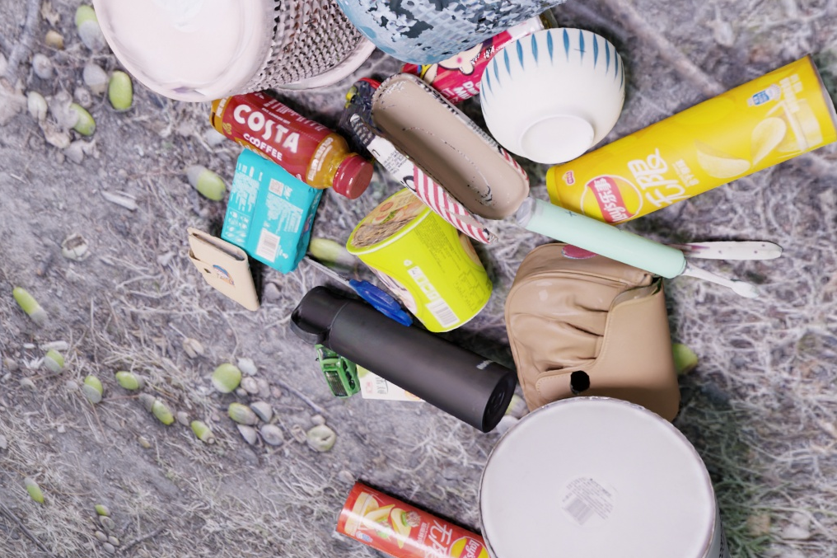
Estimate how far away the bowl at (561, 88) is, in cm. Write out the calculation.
Edge pixels: (480, 96), (625, 96)
Real span across the view ≈ 11.8 cm
Apparent span = 625 − 480 = 145 px
Focal length ≈ 760 px
Depth = focal length × real span / apparent span = 760 × 11.8 / 145 = 61.8 cm
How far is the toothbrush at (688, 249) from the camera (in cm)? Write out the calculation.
Edge pixels: (562, 250), (782, 250)
Real span across the view ≈ 19.3 cm
Apparent span = 782 − 562 = 220 px
Depth = focal length × real span / apparent span = 760 × 19.3 / 220 = 66.7 cm
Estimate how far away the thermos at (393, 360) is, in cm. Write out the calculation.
Edge pixels: (300, 302), (509, 406)
Real span across the view ≈ 24.2 cm
Apparent span = √((509 − 300)² + (406 − 302)²) = 233 px
Depth = focal length × real span / apparent span = 760 × 24.2 / 233 = 78.9 cm
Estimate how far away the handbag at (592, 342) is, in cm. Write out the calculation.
Edge pixels: (551, 243), (551, 402)
Real span across the view ≈ 15.1 cm
Apparent span = 402 − 243 = 159 px
Depth = focal length × real span / apparent span = 760 × 15.1 / 159 = 72.2 cm
